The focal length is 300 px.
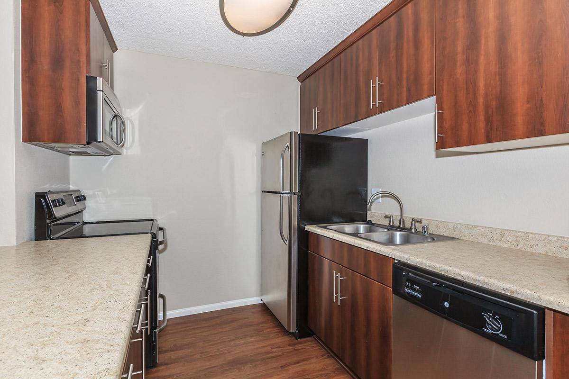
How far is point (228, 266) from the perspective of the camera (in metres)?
3.05

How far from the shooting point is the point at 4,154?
1.60 m

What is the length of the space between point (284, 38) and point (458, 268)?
208cm

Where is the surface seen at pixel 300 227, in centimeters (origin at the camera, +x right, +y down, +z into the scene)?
(13, 31, 247)

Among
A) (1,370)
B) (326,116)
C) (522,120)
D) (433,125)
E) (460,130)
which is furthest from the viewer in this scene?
(326,116)

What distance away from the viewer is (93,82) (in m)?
1.75

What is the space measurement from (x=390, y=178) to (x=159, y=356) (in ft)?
7.48

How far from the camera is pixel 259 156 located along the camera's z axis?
10.3 feet

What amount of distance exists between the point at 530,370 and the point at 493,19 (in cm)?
142

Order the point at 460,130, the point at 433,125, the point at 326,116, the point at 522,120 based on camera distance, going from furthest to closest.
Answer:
the point at 326,116, the point at 433,125, the point at 460,130, the point at 522,120

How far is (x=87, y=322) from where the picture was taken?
792 mm

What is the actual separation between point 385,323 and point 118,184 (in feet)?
7.87

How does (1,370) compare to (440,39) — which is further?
(440,39)

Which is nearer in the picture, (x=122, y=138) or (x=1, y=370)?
(x=1, y=370)

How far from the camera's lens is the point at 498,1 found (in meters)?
1.32

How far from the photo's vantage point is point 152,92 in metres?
2.74

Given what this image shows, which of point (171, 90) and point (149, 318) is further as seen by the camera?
point (171, 90)

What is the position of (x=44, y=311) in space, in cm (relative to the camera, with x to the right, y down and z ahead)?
(-69, 35, 86)

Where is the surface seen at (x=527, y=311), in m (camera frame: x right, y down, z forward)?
(0.82, 0.41, 1.00)

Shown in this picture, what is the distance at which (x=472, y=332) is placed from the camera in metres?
1.17

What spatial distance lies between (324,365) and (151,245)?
4.80ft

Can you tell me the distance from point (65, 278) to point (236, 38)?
2101 mm

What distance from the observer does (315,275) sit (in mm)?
2371
